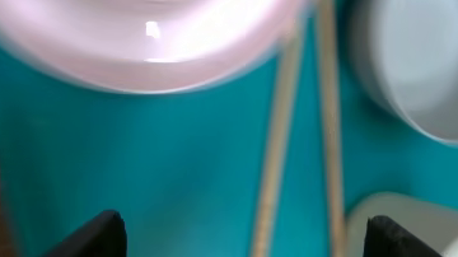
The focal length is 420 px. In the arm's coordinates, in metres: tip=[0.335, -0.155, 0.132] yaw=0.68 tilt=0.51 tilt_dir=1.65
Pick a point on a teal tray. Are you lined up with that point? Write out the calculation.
Teal tray: at (141, 155)
Spot straight below the gripper: (169, 135)
Gap right in the image ≈ -0.015 m
Gap up in the image ≈ -0.010 m
Image right, in the arm's axes = (cos(yaw), sin(yaw)) = (cos(0.68), sin(0.68)) = (0.778, 0.629)
Image up, in the arm's axes = (-sin(yaw), cos(yaw)) = (-0.629, 0.778)
Move = gap right × image right + gap up × image up = -0.015 × (0.778, 0.629) + (-0.010) × (-0.629, 0.778) = (-0.005, -0.017) m
New position = tip + move = (0.335, -0.155) + (-0.005, -0.017) = (0.330, -0.172) m
Distance to move = √((-0.005)² + (-0.017)²) = 0.018 m
Lined up (within 0.02 m)? 0.018 < 0.02, so yes
